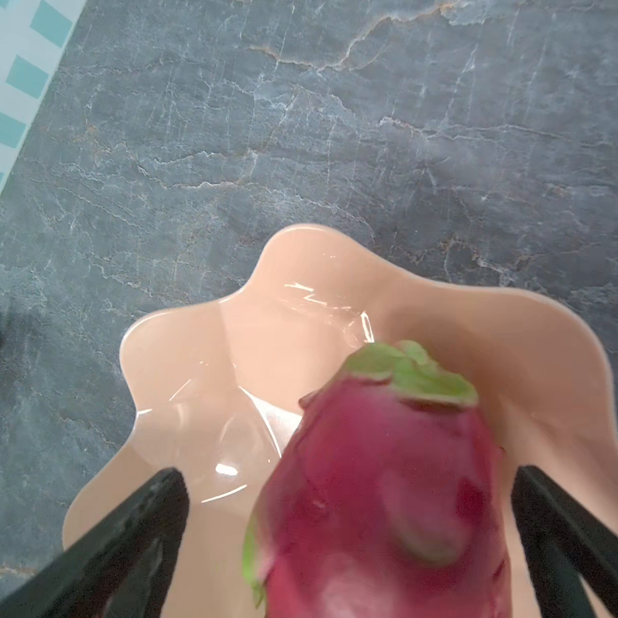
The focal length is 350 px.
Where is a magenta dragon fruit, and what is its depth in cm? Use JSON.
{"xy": [373, 537], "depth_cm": 9.0}
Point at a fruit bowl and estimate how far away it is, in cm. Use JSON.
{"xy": [222, 361], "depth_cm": 19.2}
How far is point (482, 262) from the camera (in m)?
0.178
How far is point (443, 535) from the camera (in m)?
0.091
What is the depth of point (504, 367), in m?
0.123
